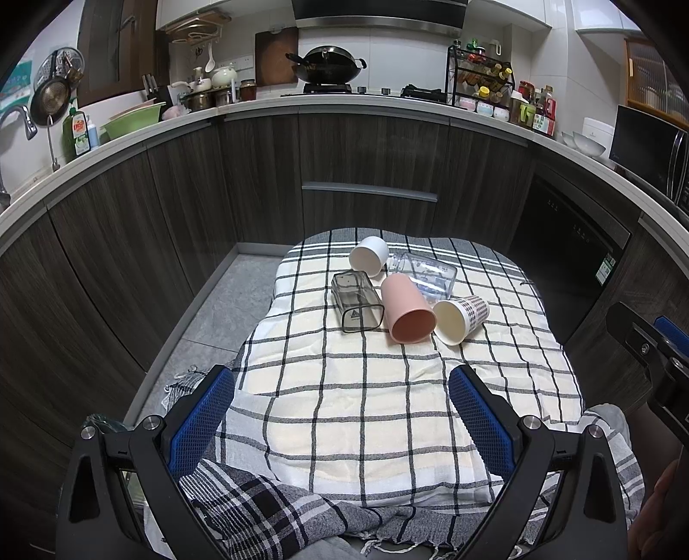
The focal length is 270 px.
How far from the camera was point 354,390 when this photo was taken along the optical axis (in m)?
0.342

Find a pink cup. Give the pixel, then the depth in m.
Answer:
(407, 308), 0.368 m

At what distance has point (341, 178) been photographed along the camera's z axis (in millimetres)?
1042

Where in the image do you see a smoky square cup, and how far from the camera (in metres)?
(355,302), 0.455 metres

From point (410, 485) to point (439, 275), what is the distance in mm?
347

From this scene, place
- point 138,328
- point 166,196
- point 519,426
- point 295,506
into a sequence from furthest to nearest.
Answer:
point 166,196 > point 138,328 > point 295,506 > point 519,426

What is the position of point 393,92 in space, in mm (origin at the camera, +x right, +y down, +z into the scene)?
(236, -920, 950)

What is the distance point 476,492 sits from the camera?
227 millimetres

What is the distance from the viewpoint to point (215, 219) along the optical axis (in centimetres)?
108.5

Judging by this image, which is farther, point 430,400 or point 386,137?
point 386,137

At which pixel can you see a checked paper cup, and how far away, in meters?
(463,317), 0.360 meters

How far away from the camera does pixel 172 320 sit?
0.885 m

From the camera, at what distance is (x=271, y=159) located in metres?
1.013

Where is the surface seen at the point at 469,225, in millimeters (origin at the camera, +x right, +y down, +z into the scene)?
(578, -304, 1076)

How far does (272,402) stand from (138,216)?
0.734 metres

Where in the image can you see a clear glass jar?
(424,274)

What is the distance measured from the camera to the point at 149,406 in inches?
28.27

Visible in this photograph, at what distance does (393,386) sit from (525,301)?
0.370 meters

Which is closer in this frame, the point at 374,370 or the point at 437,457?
the point at 437,457

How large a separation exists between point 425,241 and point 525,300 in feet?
0.935

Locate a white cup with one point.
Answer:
[369, 255]

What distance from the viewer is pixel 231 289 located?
3.958ft

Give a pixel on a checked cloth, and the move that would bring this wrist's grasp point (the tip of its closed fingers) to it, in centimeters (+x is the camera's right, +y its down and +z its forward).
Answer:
(345, 409), offset (0.4, 11.8, 19.0)
